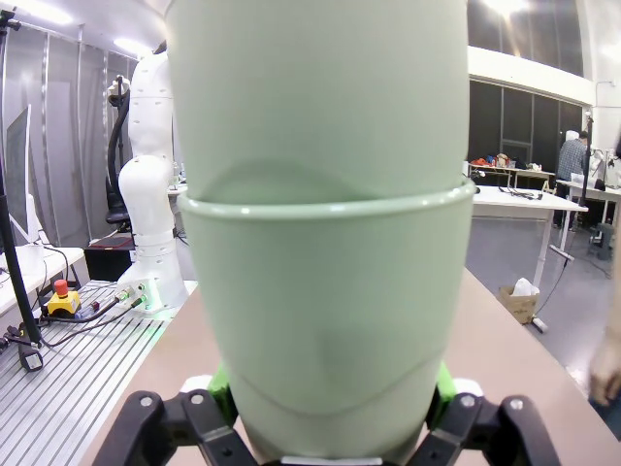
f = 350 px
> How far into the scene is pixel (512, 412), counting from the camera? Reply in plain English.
Looks like 3.1 in.
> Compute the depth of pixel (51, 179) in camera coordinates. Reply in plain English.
Approximately 122.2 in.
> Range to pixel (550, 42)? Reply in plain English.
Approximately 164.9 in.
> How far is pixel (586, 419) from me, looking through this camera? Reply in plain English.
Pixel (586, 419) sits about 11.2 in away.
